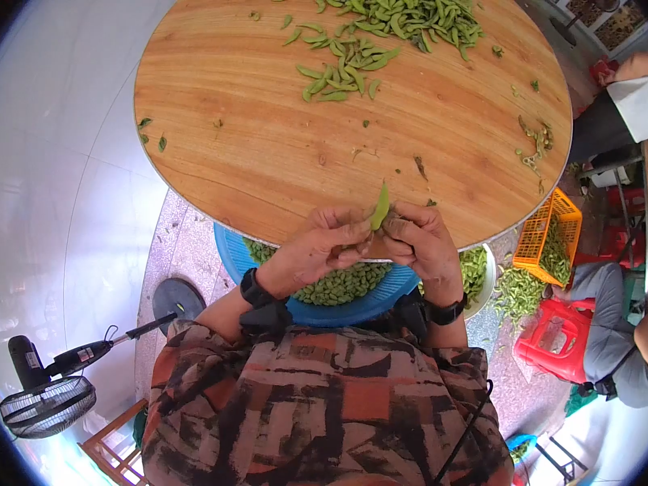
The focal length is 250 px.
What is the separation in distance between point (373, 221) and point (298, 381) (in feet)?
0.643

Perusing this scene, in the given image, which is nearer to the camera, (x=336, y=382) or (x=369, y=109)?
(x=336, y=382)

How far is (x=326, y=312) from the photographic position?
1.449ft

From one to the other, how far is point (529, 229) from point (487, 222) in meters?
1.054

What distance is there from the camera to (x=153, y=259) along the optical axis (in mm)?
1169

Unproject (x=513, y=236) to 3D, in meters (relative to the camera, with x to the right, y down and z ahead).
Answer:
(1.018, -0.024, 1.054)

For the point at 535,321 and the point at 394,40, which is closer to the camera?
the point at 394,40

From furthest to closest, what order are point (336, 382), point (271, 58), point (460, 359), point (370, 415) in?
point (271, 58) > point (460, 359) > point (336, 382) > point (370, 415)

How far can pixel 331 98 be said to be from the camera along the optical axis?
13.54 inches

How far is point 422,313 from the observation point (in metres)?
0.318

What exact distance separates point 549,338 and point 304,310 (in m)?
1.687

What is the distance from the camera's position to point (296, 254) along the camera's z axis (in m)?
0.270

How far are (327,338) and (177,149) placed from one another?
398mm

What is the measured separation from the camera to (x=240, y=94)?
1.173ft

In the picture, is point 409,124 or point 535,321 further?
point 535,321

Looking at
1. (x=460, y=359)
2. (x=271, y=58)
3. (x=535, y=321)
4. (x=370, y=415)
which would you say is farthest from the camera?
(x=535, y=321)

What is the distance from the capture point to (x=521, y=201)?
328mm

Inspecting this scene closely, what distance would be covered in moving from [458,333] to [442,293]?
8.8cm

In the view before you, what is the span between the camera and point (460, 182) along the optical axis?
0.337 meters

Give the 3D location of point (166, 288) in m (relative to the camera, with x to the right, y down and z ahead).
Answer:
(-0.901, 0.269, 1.198)

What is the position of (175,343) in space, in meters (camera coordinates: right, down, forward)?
(-0.207, 0.142, 0.280)

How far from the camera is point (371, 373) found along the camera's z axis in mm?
264

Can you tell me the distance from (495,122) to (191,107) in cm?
55.9
